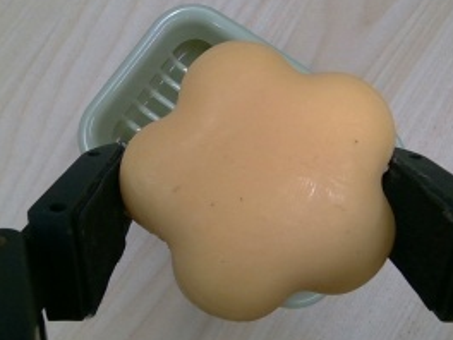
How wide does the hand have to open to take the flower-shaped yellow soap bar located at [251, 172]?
57 mm

